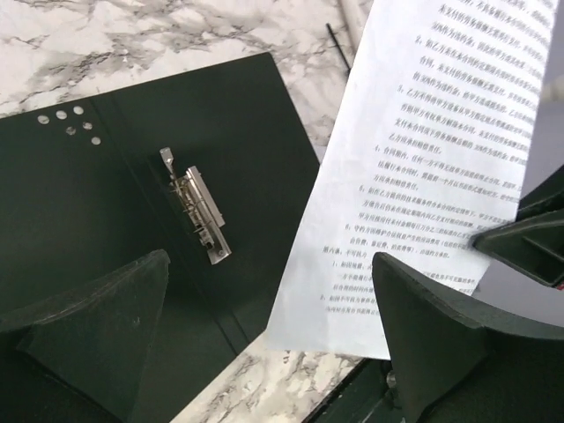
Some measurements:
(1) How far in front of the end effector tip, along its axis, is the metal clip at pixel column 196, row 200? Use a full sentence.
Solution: To be level with the metal clip at pixel column 196, row 200, the gripper must still advance 0.169 metres.
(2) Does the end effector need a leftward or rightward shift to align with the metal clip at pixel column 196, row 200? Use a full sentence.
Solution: To reach the metal clip at pixel column 196, row 200, the hand has to go left.
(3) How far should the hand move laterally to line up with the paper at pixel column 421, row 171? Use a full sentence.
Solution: Measured sideways from the fingers, the position of the paper at pixel column 421, row 171 is 0.095 metres to the right.
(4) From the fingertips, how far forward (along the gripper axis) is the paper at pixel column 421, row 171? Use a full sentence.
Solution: The approach depth from the fingertips to the paper at pixel column 421, row 171 is about 0.083 metres.
